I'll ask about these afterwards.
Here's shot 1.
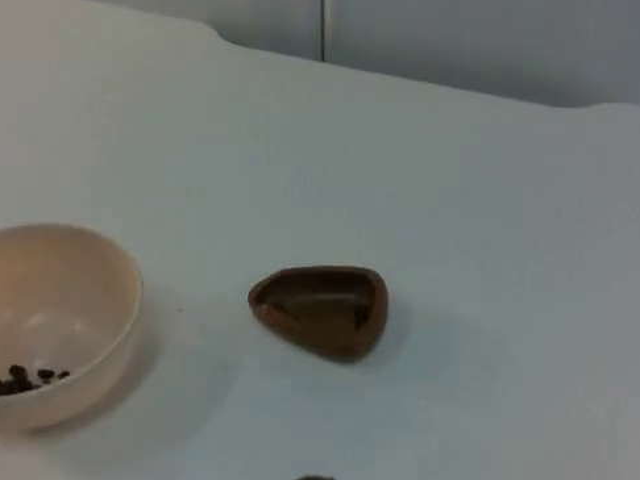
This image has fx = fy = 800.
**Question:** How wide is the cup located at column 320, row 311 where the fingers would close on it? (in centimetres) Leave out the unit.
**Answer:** 8.9

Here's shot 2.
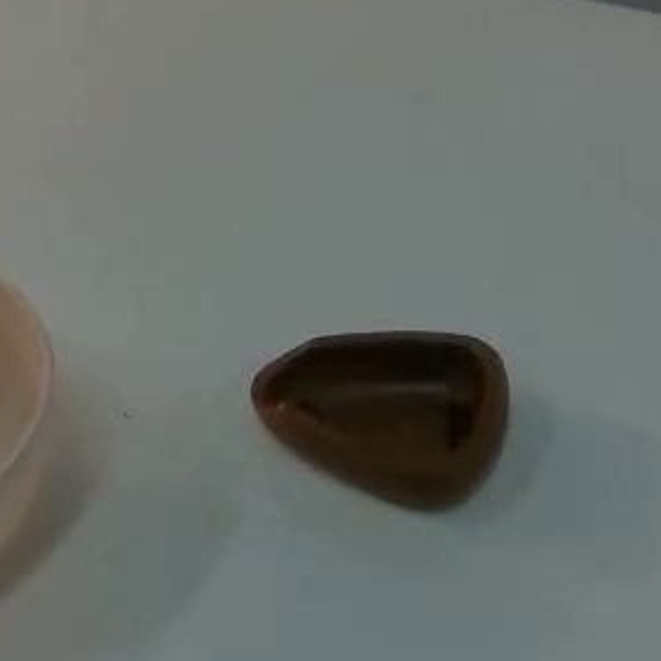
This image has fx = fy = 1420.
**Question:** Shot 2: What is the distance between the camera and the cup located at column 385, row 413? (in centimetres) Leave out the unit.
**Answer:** 52.5

